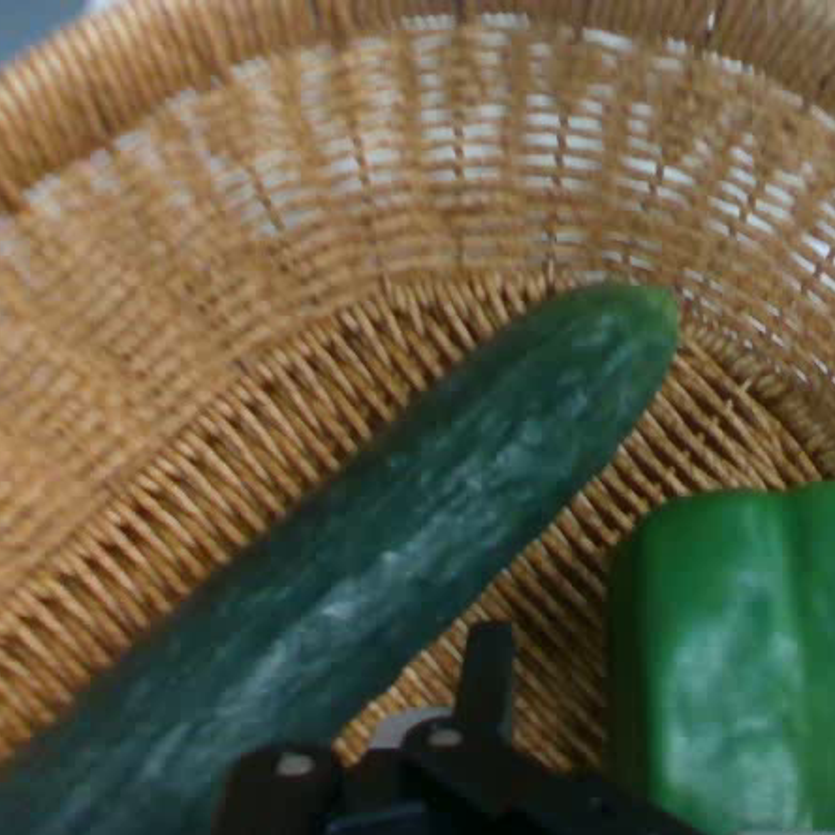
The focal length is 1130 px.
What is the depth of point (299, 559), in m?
0.205
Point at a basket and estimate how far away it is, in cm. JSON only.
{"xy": [346, 283], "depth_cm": 27.2}
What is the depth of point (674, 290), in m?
0.275
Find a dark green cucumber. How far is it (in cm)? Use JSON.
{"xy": [384, 565], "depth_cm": 20.7}
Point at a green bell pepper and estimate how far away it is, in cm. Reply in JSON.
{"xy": [798, 621], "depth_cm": 19.6}
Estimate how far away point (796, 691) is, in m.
0.192
